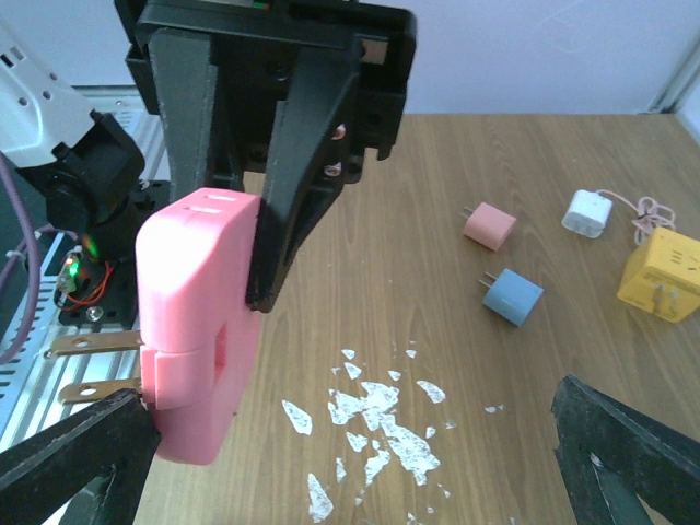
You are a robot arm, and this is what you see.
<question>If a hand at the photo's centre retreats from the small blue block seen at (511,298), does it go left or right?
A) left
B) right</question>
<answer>A</answer>
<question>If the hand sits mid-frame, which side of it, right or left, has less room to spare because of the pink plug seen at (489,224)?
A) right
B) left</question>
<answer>A</answer>
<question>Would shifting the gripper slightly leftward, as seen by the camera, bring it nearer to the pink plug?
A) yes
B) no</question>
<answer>B</answer>
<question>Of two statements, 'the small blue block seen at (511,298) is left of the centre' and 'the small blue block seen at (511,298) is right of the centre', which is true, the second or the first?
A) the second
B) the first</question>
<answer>A</answer>
